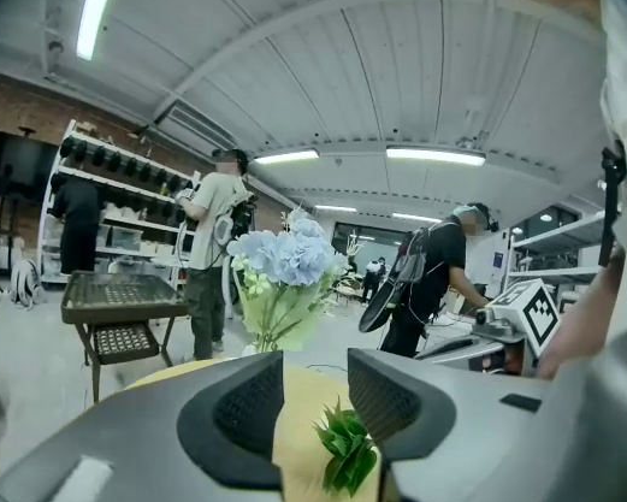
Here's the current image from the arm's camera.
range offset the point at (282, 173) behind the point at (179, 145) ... 1.66 m.
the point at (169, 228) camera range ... 2.39 m.
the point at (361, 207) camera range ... 4.85 m.
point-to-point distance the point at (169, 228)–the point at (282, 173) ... 2.85 m.
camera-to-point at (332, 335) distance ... 2.49 m.
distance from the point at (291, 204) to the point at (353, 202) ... 1.76 m.
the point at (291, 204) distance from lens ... 5.24 m.
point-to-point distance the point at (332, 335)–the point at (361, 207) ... 3.53 m.
